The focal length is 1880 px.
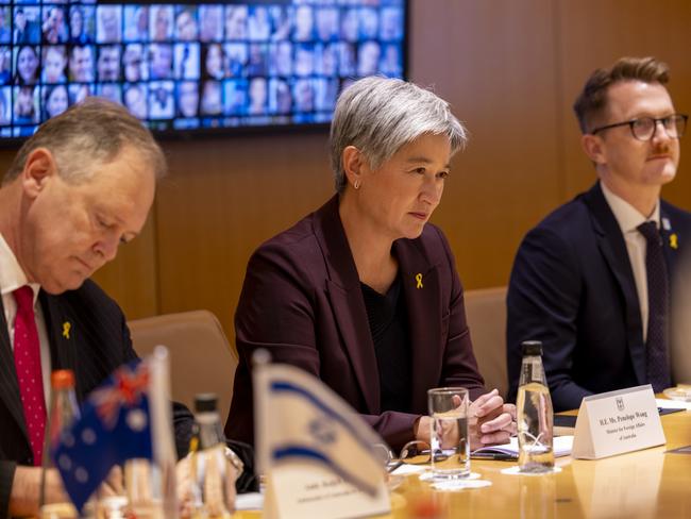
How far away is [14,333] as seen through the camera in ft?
12.7

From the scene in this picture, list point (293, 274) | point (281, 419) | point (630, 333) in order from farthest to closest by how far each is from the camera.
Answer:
point (630, 333), point (293, 274), point (281, 419)

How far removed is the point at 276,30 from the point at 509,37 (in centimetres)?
168

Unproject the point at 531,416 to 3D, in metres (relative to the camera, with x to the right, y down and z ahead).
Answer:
(0.39, 0.33, 3.91)

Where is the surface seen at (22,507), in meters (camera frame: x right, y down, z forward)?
(-0.58, 0.45, 3.40)

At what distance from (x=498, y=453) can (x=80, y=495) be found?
1.65m

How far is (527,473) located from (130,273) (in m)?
3.13

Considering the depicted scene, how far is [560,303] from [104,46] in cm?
176

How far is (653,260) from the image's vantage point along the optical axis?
6.22 metres

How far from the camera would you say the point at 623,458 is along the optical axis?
4082 mm

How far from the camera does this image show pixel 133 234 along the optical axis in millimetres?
3841

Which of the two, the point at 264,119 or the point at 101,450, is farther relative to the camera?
the point at 264,119

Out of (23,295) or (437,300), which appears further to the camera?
(437,300)

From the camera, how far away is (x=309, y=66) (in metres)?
7.19

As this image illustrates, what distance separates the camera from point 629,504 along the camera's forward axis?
11.3ft

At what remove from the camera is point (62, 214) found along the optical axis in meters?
3.70

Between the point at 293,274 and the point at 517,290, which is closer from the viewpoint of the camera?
the point at 293,274

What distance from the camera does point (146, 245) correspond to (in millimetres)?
6792

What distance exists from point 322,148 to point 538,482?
3.84 metres

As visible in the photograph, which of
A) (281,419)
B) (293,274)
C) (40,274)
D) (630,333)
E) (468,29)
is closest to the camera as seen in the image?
(281,419)

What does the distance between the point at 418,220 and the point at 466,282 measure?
3328 mm

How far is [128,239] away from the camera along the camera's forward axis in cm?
388

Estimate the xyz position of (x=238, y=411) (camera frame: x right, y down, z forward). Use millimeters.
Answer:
(-273, 387, 4808)
